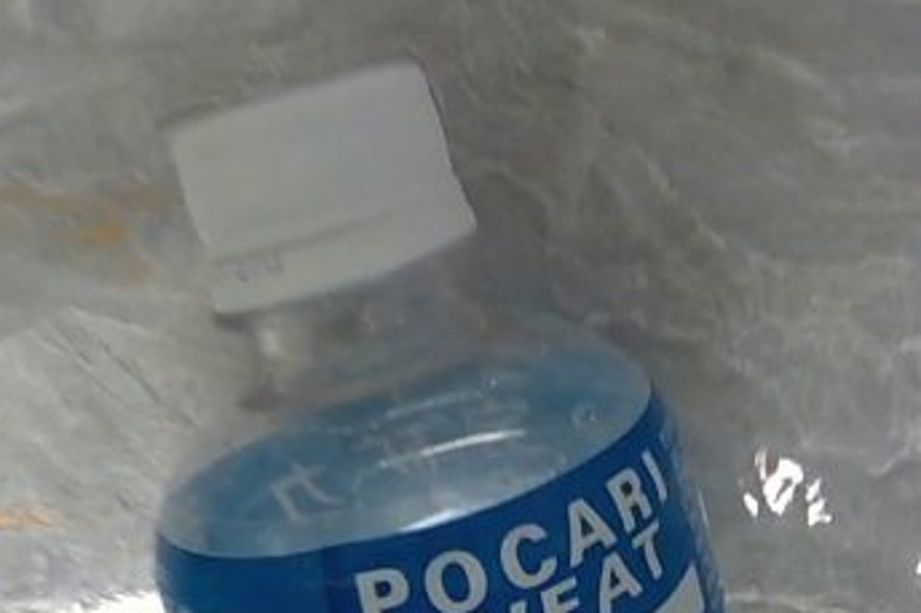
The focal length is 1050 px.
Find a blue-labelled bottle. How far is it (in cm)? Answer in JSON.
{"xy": [443, 587], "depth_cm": 9.8}
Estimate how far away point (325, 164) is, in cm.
10.8
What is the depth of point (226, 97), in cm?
14.9
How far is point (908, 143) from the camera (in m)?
0.148
